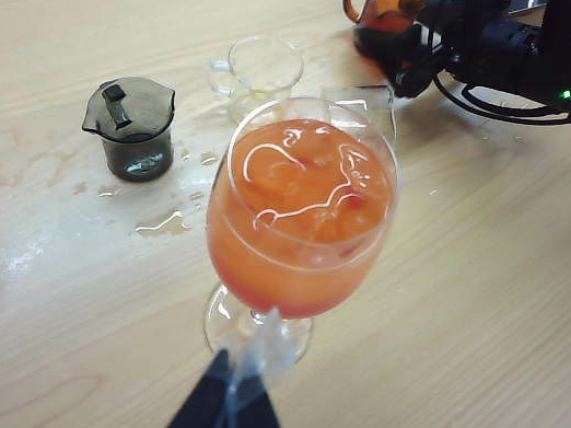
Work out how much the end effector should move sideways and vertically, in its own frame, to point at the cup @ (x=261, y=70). The gripper should go 1.3 cm left and 6.6 cm down.
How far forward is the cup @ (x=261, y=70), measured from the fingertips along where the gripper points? Around 39.6 cm forward.
